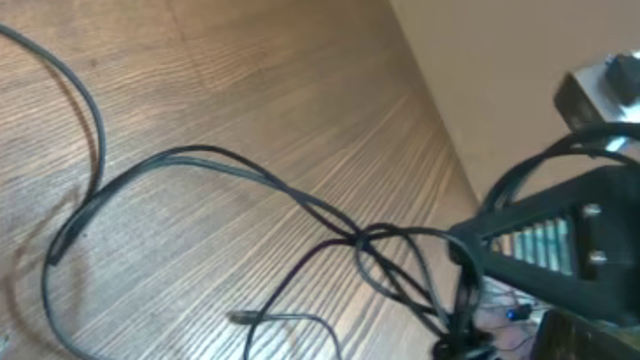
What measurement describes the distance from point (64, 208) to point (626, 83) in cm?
29.9

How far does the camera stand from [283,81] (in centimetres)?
53.3

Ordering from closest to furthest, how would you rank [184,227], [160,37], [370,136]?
[184,227]
[160,37]
[370,136]

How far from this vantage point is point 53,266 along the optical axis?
299mm

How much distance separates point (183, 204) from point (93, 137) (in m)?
0.079

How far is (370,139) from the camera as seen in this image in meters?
0.654

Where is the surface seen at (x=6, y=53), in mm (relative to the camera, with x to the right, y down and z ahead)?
(-177, -71, 301)

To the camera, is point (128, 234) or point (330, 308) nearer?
point (128, 234)

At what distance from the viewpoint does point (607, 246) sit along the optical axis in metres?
0.253

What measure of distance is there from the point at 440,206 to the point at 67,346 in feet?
1.856

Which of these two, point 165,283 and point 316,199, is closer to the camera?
point 165,283

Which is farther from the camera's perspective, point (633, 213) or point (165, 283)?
point (165, 283)

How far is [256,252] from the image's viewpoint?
441 millimetres

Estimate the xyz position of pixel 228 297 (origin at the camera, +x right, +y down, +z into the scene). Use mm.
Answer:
(-65, 82, 404)

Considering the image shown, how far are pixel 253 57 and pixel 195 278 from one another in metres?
0.215

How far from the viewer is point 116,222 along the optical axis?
339 millimetres

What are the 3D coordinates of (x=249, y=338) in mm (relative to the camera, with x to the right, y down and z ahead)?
(-51, 112, 413)

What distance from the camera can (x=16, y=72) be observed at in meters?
0.305

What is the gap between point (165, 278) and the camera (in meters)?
0.360

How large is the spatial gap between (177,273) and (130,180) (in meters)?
0.068

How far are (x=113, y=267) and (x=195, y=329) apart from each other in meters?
0.074

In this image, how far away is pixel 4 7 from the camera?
30.6cm

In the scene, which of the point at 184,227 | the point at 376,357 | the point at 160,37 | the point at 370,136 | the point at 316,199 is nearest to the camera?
the point at 184,227
